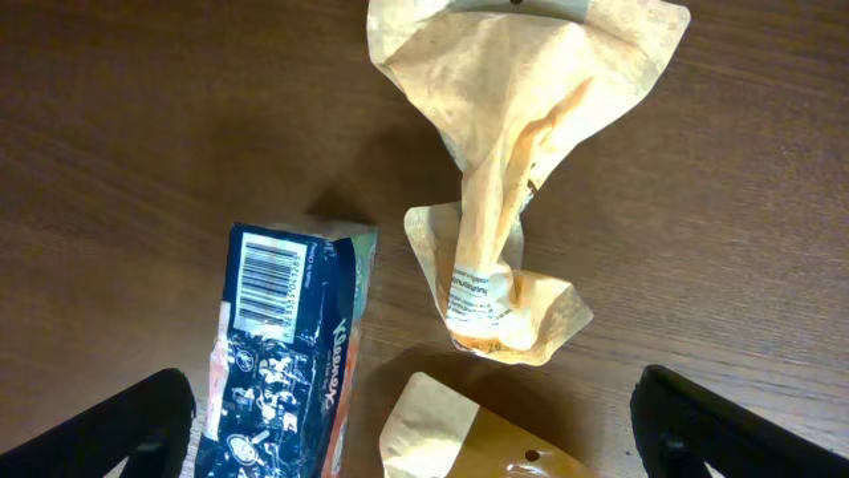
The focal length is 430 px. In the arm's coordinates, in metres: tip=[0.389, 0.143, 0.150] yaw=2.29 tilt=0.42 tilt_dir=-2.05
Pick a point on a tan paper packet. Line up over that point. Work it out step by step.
Tan paper packet: at (520, 75)
Where the gripper would land: (457, 304)
Gap right in the picture ≈ 0.025 m
Gap up in the picture ≈ 0.100 m
Picture right, in the arm's axes = (cos(yaw), sin(yaw)) = (cos(2.29), sin(2.29)) = (-0.659, 0.752)
Picture up, in the arm's axes = (-sin(yaw), cos(yaw)) = (-0.752, -0.659)
Move = gap right × picture right + gap up × picture up = 0.025 × (-0.659, 0.752) + 0.100 × (-0.752, -0.659) = (-0.092, -0.047) m
New position = tip + move = (0.389, 0.143) + (-0.092, -0.047) = (0.297, 0.096) m
Distance to move = √((-0.092)² + (-0.047)²) = 0.103 m
Lined up to begin with (within 0.02 m)? 0.103 ≥ 0.02, so no
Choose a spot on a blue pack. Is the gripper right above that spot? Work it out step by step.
Blue pack: at (296, 283)
Where the gripper would land: (457, 304)
Gap right in the picture ≈ -0.070 m
Gap up in the picture ≈ 0.008 m
Picture right, in the arm's axes = (cos(yaw), sin(yaw)) = (cos(2.29), sin(2.29)) = (-0.659, 0.752)
Picture up, in the arm's axes = (-sin(yaw), cos(yaw)) = (-0.752, -0.659)
Move = gap right × picture right + gap up × picture up = -0.070 × (-0.659, 0.752) + 0.008 × (-0.752, -0.659) = (0.040, -0.058) m
New position = tip + move = (0.389, 0.143) + (0.040, -0.058) = (0.429, 0.085) m
Distance to move = √(0.040² + (-0.058)²) = 0.070 m
Lined up (within 0.02 m)? 0.070 ≥ 0.02, so no
